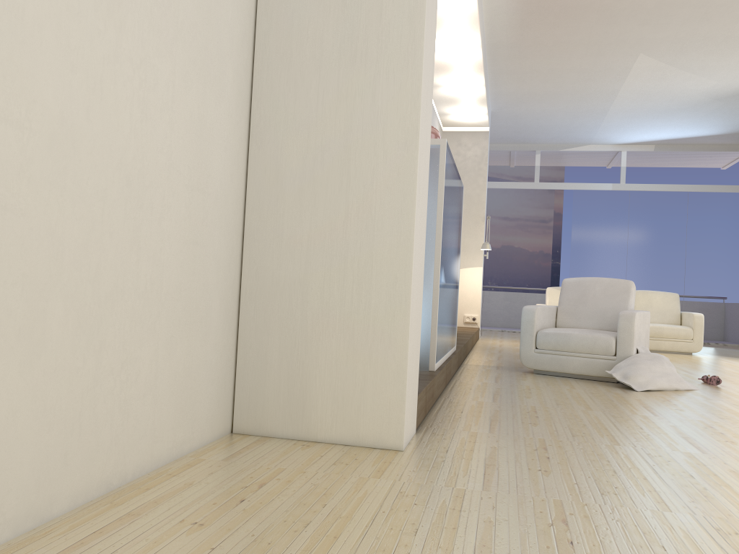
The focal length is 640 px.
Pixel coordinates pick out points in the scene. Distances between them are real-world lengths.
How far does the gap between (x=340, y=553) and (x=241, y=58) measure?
1928mm

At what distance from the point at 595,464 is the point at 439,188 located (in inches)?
75.4

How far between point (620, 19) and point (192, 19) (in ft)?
19.0

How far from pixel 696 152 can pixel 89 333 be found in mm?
12345

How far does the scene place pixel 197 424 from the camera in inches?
92.8

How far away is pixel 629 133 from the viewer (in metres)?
11.0

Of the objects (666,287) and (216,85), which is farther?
(666,287)

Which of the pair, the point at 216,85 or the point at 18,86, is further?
the point at 216,85

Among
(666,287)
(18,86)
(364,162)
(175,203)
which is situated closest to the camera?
(18,86)

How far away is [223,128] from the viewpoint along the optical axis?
2452mm

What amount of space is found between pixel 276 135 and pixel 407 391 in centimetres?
117

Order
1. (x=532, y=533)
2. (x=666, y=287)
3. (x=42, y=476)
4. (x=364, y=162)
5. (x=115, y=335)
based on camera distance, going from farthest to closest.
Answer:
(x=666, y=287) > (x=364, y=162) > (x=115, y=335) > (x=532, y=533) > (x=42, y=476)

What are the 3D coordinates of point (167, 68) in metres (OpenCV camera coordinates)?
(-0.64, -0.67, 2.04)

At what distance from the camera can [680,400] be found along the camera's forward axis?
14.0ft

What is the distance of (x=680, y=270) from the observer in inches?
456

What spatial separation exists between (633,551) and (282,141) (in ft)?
6.31

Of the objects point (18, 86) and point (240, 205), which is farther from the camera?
point (240, 205)

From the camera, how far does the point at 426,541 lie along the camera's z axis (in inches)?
62.8

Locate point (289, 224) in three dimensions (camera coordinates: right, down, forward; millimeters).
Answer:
(-330, -215, 2627)

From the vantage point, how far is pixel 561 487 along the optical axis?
2.12 meters

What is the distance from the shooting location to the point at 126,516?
166 centimetres

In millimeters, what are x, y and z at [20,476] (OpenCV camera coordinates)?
(-814, 466, 1494)

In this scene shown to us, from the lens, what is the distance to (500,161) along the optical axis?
43.9 ft
